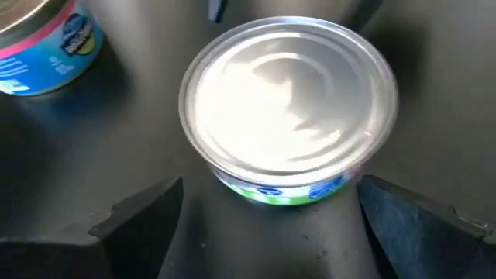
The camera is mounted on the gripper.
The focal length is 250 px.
Q: Can you tell me which way the gripper should slide sideways to line up with the blue-and-pink-labelled tin at (50, 32)?
A: left
Q: Toward the silver lid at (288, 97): must the blue-and-pink-labelled tin at (50, 32) shift left or right in the frame?
A: right
Q: From where the camera sits, is the blue-and-pink-labelled tin at (50, 32) farther or closer than the silver lid?
A: farther
Q: Does the silver lid need to move down or up in the image so that it reaches the blue-and-pink-labelled tin at (50, 32)?
A: up
